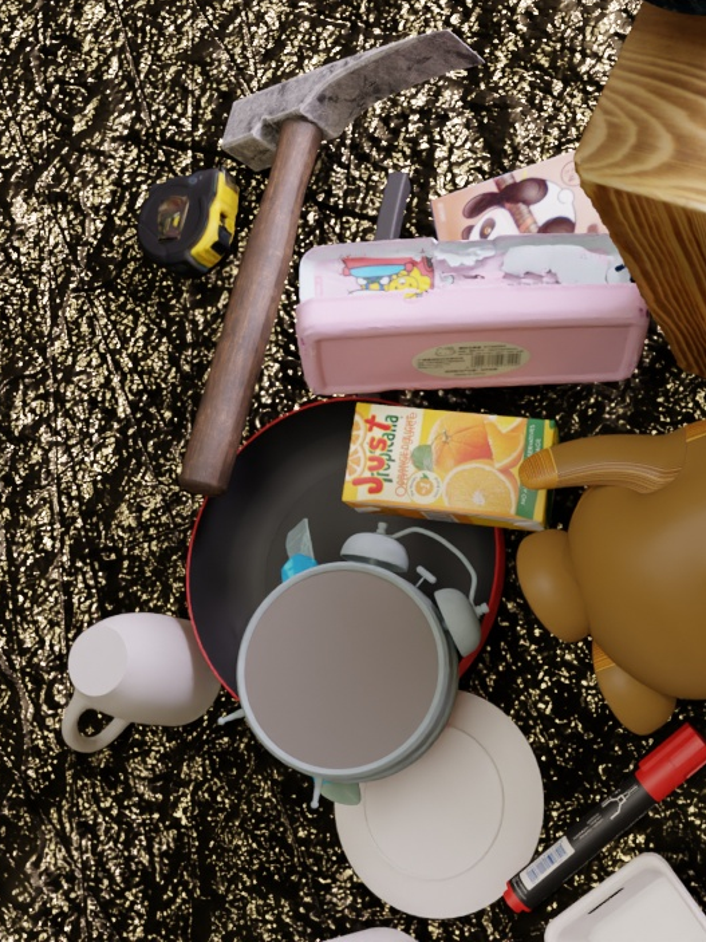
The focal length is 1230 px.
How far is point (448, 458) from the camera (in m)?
0.692
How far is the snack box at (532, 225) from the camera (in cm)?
78.9
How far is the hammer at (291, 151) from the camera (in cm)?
78.3
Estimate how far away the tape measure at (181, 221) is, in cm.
88.8
